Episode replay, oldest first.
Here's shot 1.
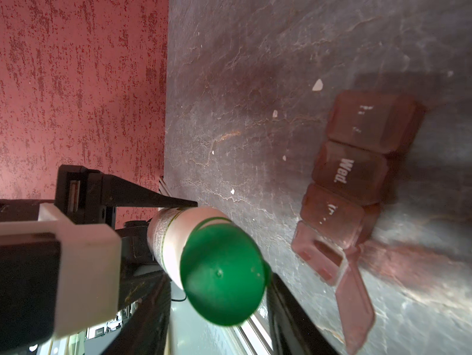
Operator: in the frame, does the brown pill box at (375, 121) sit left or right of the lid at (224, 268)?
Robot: right
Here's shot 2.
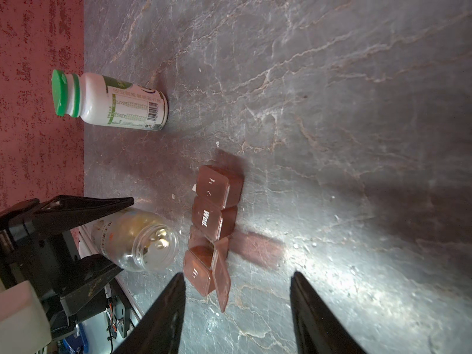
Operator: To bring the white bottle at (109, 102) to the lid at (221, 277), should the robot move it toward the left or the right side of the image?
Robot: right
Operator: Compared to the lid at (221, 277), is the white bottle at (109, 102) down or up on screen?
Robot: up
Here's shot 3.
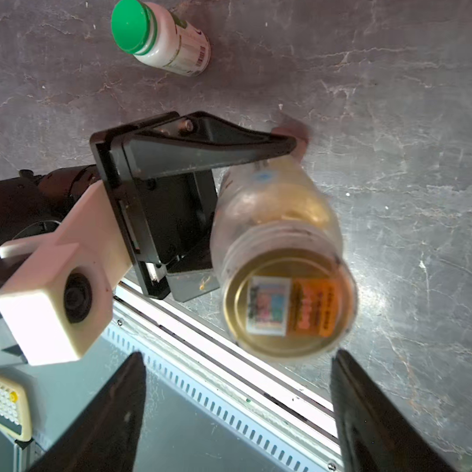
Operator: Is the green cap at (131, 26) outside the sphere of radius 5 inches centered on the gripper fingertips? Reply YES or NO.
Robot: YES
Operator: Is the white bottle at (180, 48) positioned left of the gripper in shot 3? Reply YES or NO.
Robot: YES
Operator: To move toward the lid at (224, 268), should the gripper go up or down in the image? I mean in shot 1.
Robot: up
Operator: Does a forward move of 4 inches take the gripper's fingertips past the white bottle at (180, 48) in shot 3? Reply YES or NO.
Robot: NO
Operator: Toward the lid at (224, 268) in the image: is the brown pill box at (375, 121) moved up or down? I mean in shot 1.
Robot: down
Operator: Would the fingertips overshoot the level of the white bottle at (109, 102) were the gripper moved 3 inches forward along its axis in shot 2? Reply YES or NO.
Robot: NO
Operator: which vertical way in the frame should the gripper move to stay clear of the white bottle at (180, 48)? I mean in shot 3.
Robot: down
